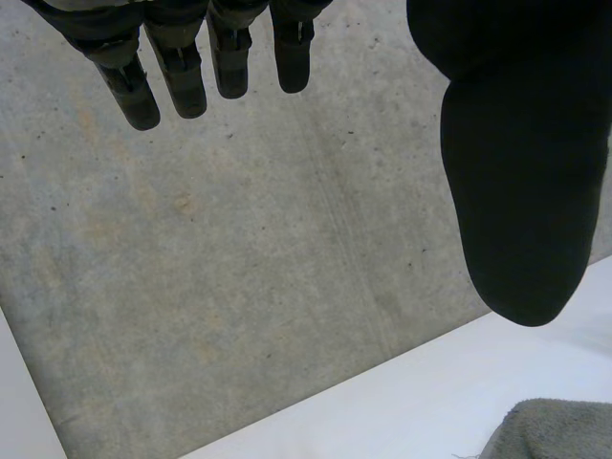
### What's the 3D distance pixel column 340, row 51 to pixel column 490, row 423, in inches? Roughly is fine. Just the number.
25

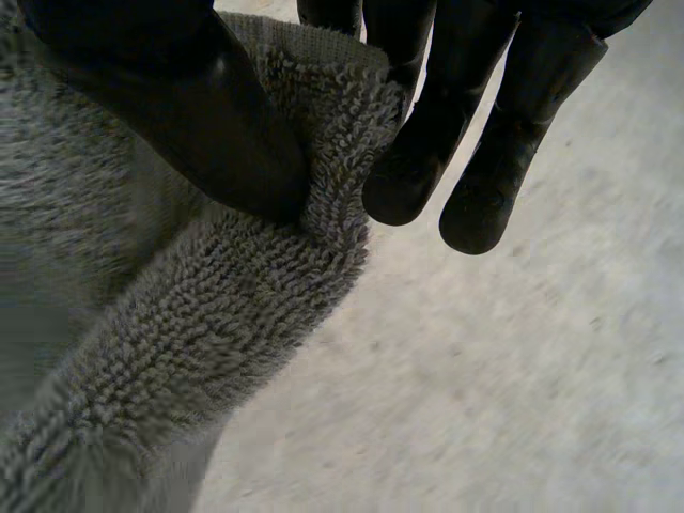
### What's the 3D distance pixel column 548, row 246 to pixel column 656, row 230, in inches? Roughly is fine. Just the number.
7

